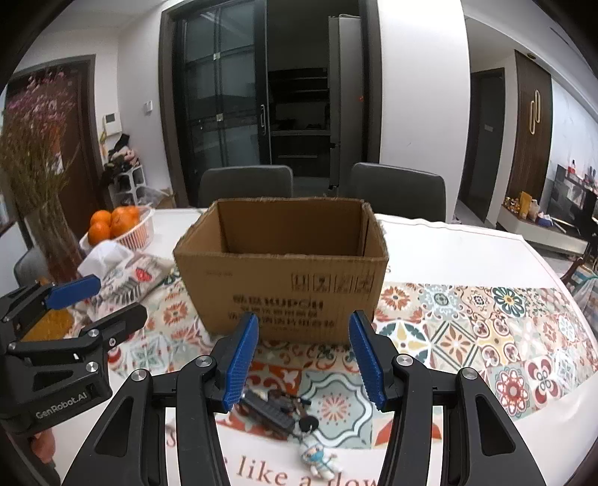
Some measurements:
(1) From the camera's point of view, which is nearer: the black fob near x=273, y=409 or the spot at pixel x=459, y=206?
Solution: The black fob near x=273, y=409.
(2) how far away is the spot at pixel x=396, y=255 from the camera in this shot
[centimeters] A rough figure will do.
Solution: Around 47 centimeters.
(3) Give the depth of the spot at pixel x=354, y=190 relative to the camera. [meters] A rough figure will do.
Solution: Around 0.79 meters.
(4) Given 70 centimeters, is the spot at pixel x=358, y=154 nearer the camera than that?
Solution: No.
